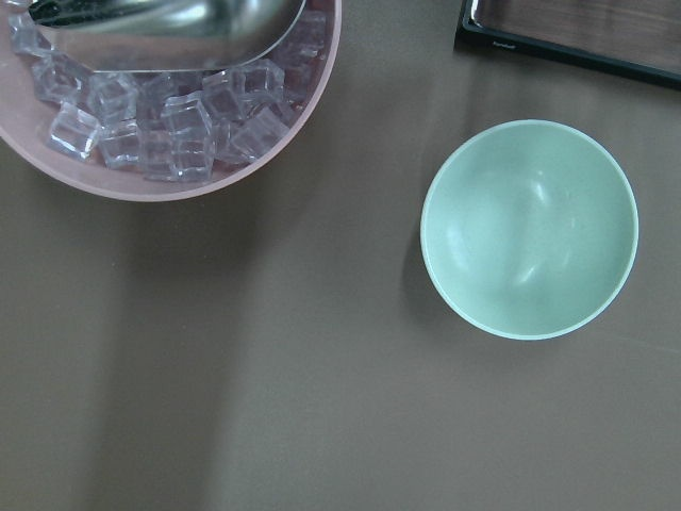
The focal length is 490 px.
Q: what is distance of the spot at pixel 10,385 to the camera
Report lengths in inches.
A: 13.8 in
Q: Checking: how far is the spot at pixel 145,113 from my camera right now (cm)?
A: 29.4 cm
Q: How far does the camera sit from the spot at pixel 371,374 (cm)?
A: 36.0 cm
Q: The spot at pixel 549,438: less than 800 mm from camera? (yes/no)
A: yes
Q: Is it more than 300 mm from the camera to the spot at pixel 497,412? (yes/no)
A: yes
